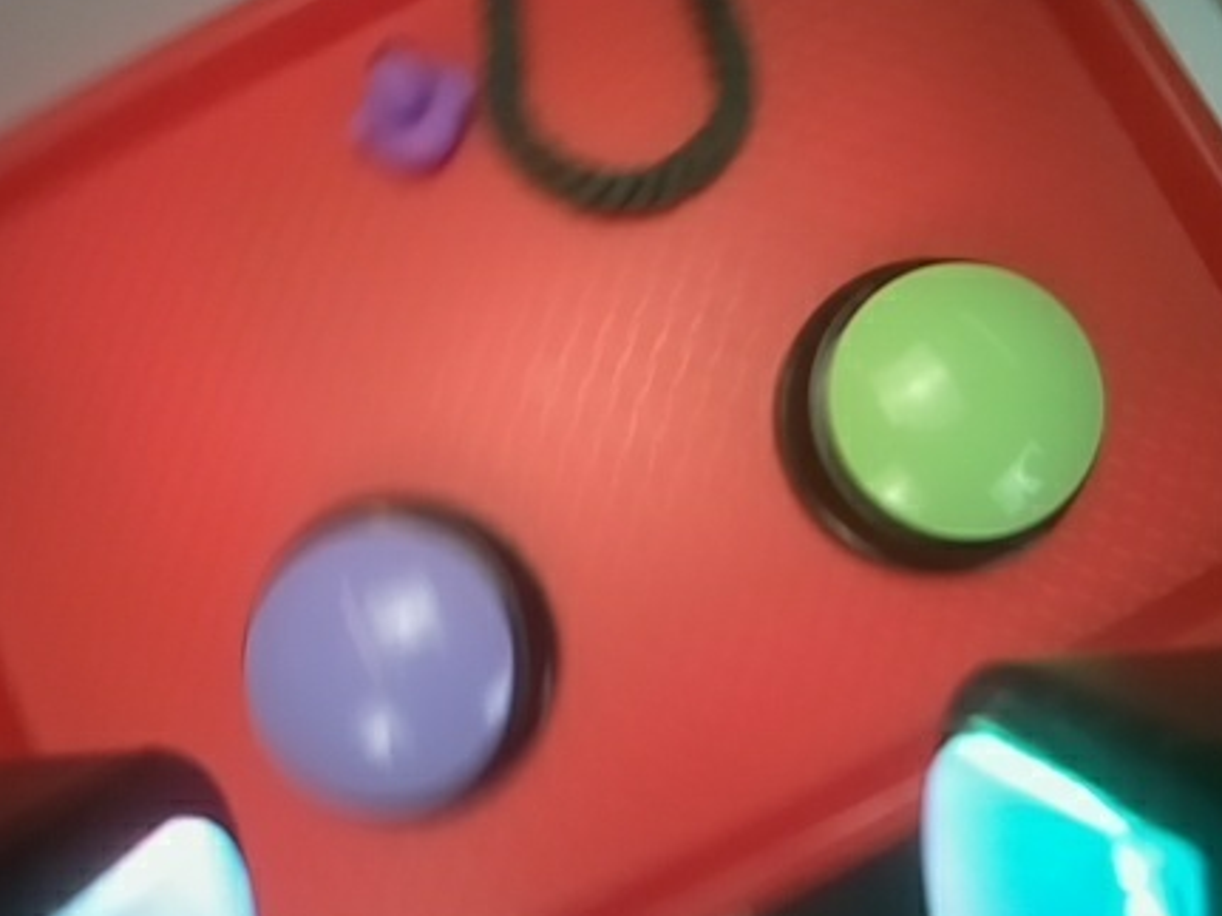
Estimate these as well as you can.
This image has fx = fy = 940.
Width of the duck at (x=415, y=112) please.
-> 3 cm
